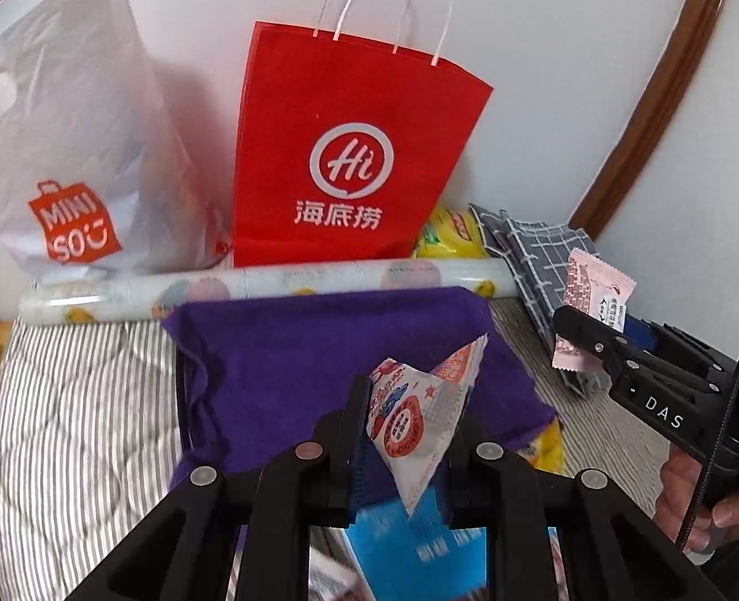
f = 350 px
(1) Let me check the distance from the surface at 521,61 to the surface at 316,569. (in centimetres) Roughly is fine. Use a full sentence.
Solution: The direct distance between the surface at 521,61 and the surface at 316,569 works out to 60 cm.
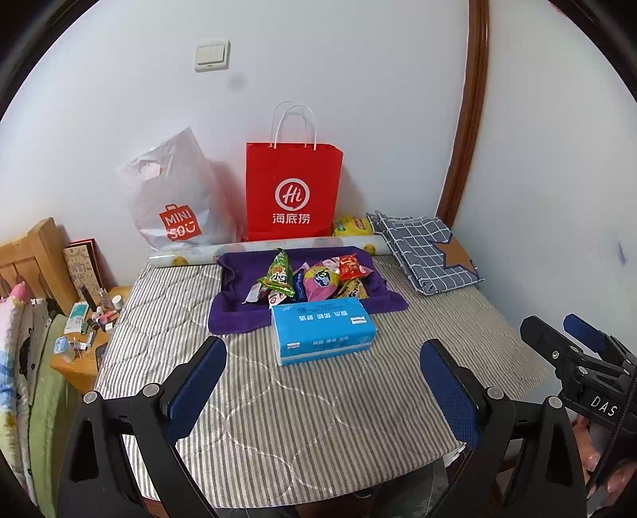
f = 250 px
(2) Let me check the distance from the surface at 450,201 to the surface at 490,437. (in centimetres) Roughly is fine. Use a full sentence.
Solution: The direct distance between the surface at 450,201 and the surface at 490,437 works out to 91 cm.
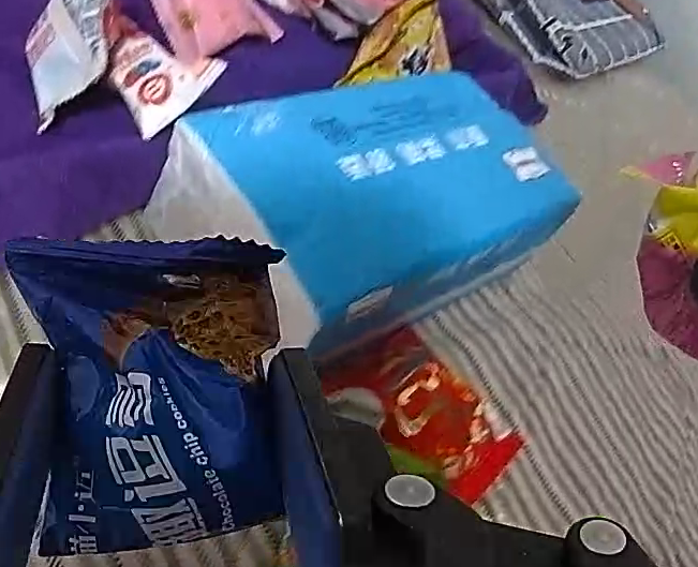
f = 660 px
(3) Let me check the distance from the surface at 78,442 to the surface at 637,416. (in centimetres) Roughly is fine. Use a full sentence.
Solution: The direct distance between the surface at 78,442 and the surface at 637,416 works out to 27 cm.
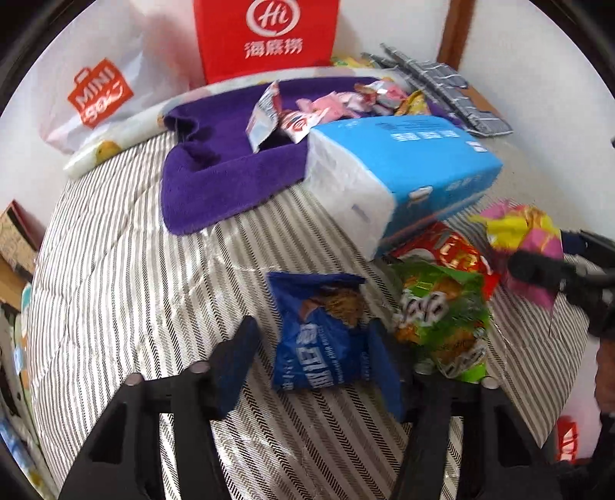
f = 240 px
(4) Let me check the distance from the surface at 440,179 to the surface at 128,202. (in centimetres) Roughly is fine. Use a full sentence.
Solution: The direct distance between the surface at 440,179 and the surface at 128,202 works out to 27 cm.
